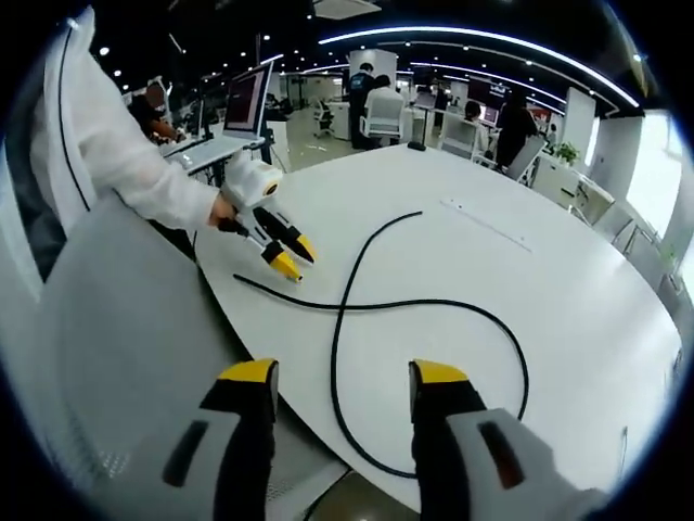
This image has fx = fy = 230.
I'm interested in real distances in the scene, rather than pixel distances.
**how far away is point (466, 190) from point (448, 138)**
2258 mm

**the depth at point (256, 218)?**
322 mm

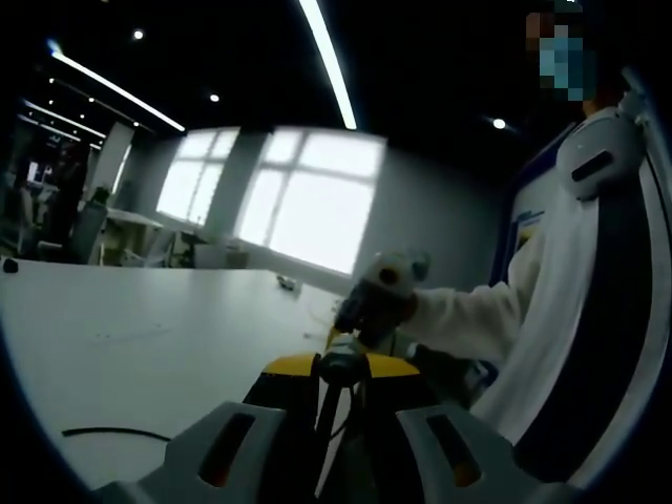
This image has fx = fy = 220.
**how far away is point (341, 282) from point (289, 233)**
872 mm

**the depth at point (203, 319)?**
679 mm

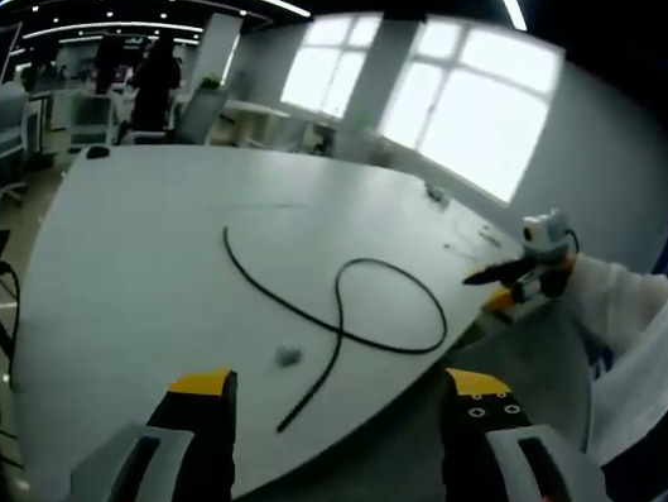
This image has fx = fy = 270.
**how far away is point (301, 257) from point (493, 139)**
2349 mm

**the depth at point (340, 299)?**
481 mm

